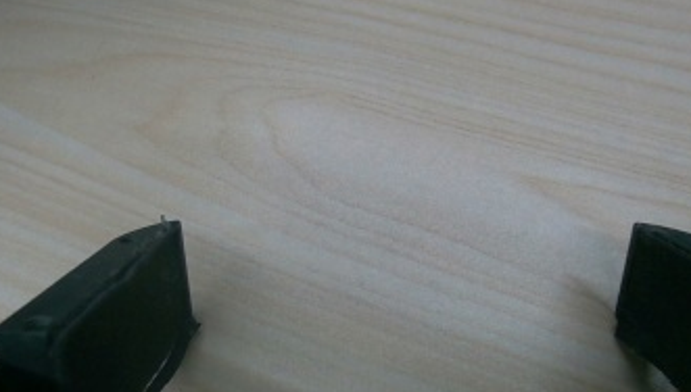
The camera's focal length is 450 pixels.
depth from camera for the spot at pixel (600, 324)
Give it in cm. Around 9.4 centimetres
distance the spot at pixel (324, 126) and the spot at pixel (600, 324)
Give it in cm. Around 8.1 centimetres
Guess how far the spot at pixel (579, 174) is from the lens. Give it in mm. Around 113 millimetres
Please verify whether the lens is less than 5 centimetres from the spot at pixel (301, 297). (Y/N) N
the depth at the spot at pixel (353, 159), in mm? Around 117 millimetres
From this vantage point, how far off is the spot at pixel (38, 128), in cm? Around 12.5 centimetres
